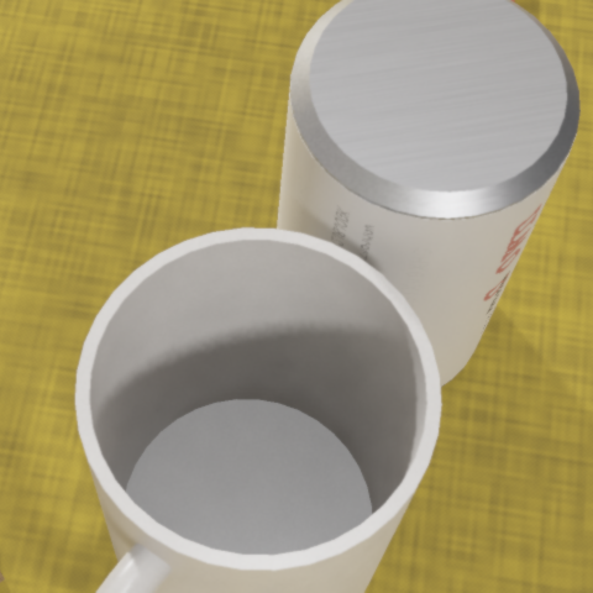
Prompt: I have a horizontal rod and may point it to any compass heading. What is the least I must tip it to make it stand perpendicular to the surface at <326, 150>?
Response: 45 deg

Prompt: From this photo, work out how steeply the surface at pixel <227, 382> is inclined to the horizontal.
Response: 90 deg

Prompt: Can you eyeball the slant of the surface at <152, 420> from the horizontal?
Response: 90 deg

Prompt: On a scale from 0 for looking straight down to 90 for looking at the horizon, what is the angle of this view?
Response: 26 deg

